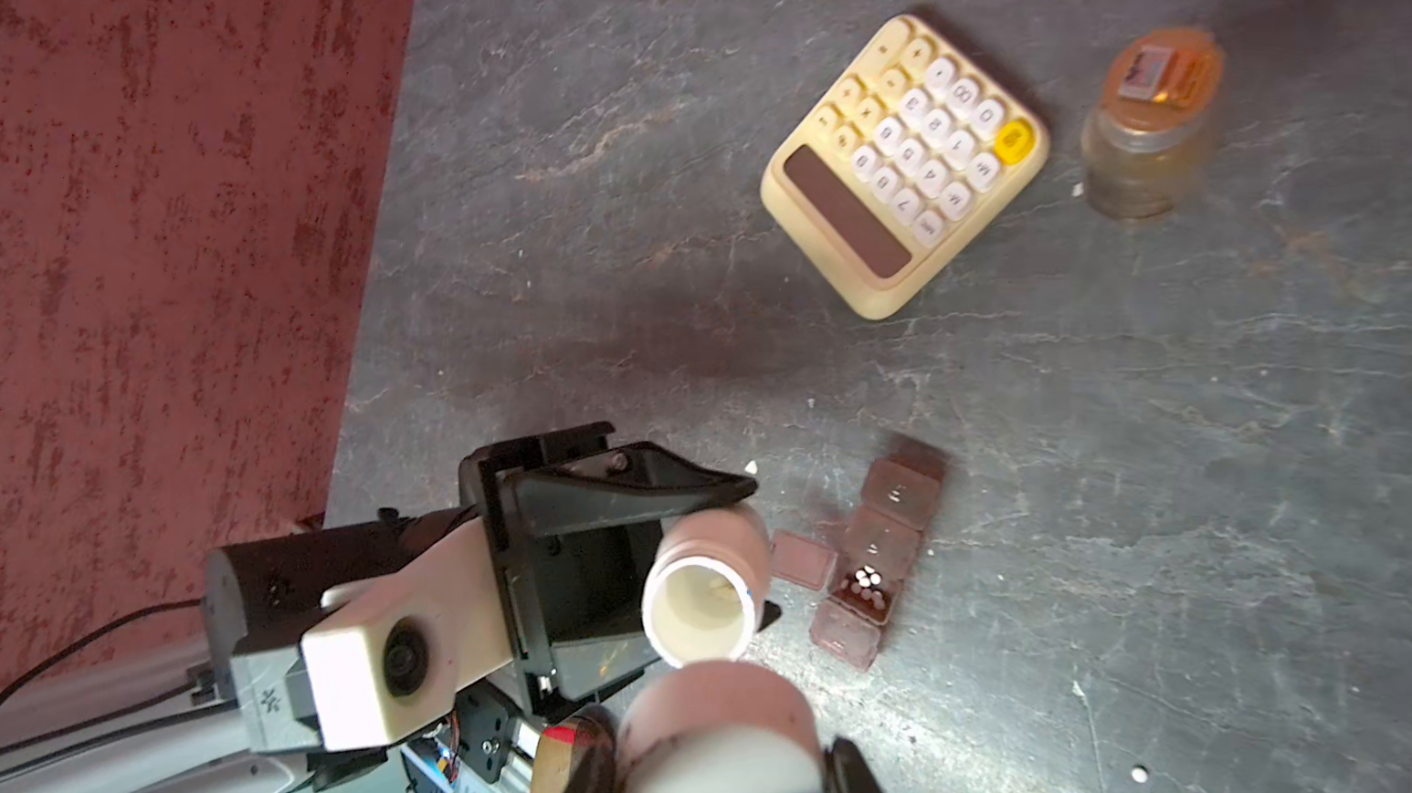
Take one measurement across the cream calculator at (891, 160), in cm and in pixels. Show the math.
Physical size ≈ 12.6 cm
Edge pixels: (826, 95), (970, 239)
Size in pixels = √((970 - 826)² + (239 - 95)²) = 204 px
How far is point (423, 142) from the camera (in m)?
0.629
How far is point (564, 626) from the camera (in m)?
0.223
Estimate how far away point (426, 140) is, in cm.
62.7
